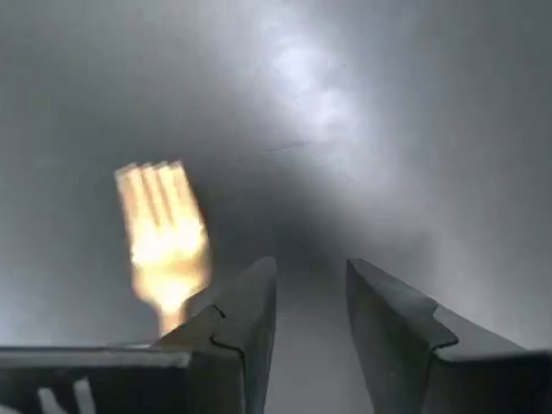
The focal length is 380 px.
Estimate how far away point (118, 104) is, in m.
0.138
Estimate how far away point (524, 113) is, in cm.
13.8
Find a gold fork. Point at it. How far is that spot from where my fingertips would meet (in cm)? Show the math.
Where the fingertips would meet: pixel (313, 273), depth ≈ 10.9 cm
Gold fork: pixel (165, 230), depth ≈ 13.8 cm
Forward = object depth − fingertip depth = 13.8 − 10.9 = 2.9 cm
Right of the fingertips ≈ -5.2 cm
Down from the fingertips ≈ -1.1 cm
Distance = √(forward² + right² + down²) = √(2.9² + (-5.2)² + (-1.1)²) = 6.1 cm
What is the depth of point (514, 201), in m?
0.140
